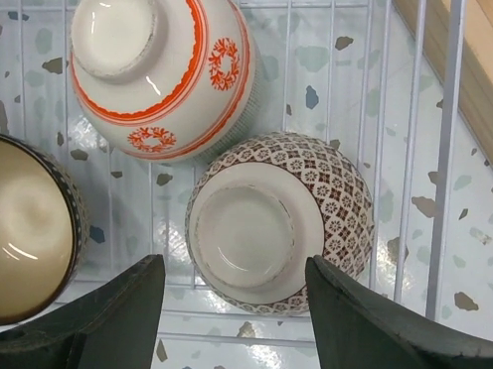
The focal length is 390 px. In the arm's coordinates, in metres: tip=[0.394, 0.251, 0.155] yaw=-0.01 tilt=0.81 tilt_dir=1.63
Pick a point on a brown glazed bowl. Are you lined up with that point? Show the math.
Brown glazed bowl: at (0, 225)
Going straight down, the gripper lands at: (240, 247)
Offset right in the picture ≈ -0.168 m
Offset up in the picture ≈ 0.003 m
Picture right, in the arm's axes = (cos(yaw), sin(yaw)) = (cos(-0.01), sin(-0.01)) = (1.000, -0.010)
Picture up, in the arm's axes = (-sin(yaw), cos(yaw)) = (0.010, 1.000)
Move = offset right * picture right + offset up * picture up = -0.168 * (1.000, -0.010) + 0.003 * (0.010, 1.000) = (-0.168, 0.005) m
Goal = tip + move = (0.394, 0.251) + (-0.168, 0.005) = (0.226, 0.256) m
Distance to move = sqrt((-0.168)^2 + 0.005^2) = 0.168 m
Lined up (within 0.02 m)? 0.168 >= 0.02, so no
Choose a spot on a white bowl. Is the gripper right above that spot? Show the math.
White bowl: at (280, 200)
Going straight down, the gripper lands at: (240, 247)
Offset right in the picture ≈ 0.019 m
Offset up in the picture ≈ 0.022 m
Picture right, in the arm's axes = (cos(yaw), sin(yaw)) = (cos(-0.01), sin(-0.01)) = (1.000, -0.010)
Picture up, in the arm's axes = (-sin(yaw), cos(yaw)) = (0.010, 1.000)
Move = offset right * picture right + offset up * picture up = 0.019 * (1.000, -0.010) + 0.022 * (0.010, 1.000) = (0.019, 0.022) m
Goal = tip + move = (0.394, 0.251) + (0.019, 0.022) = (0.413, 0.273) m
Distance to move = sqrt(0.019^2 + 0.022^2) = 0.029 m
Lined up (within 0.02 m)? 0.029 >= 0.02, so no
